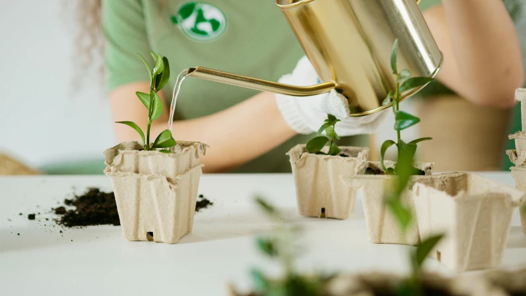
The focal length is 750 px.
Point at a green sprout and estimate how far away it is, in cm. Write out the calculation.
Location: (154, 103)
Edges: (153, 149), (155, 54)
Size in pixels = √((155 - 153)² + (149 - 54)²) = 95 px
Real size ≈ 8.8 cm
Distance from the camera = focal length · real size / size in pixels = 750 · 8.8 / 95 = 69.5 cm
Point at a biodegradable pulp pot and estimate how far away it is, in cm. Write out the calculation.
Location: (465, 218)
Edges: (417, 182), (502, 250)
Size in pixels = √((502 - 417)² + (250 - 182)²) = 109 px
Real size ≈ 8.7 cm
Distance from the camera = focal length · real size / size in pixels = 750 · 8.7 / 109 = 59.9 cm
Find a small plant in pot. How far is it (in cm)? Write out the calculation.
Location: (391, 169)
Edges: (384, 242), (397, 40)
Size in pixels = √((397 - 384)² + (242 - 40)²) = 202 px
Real size ≈ 17.9 cm
Distance from the camera = focal length · real size / size in pixels = 750 · 17.9 / 202 = 66.5 cm
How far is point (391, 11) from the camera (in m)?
0.682
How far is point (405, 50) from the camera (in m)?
0.694
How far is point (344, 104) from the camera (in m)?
0.731
